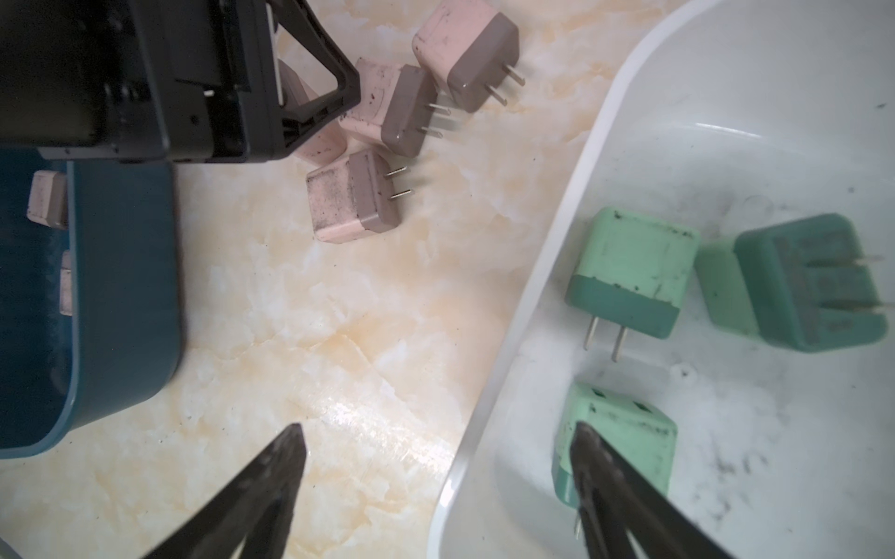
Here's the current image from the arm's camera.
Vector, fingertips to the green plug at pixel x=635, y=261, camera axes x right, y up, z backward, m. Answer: (0.084, 0.056, -0.040)
